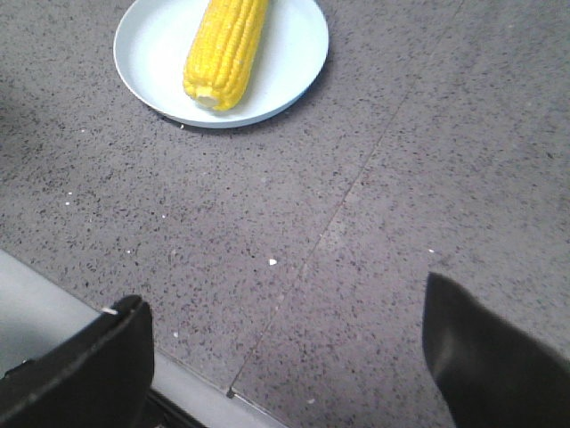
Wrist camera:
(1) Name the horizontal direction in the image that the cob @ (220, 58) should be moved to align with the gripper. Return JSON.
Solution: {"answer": "right"}
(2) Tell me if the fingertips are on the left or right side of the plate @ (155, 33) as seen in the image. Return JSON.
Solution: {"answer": "right"}
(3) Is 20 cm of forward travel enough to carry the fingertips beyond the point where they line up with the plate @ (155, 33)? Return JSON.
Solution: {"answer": false}
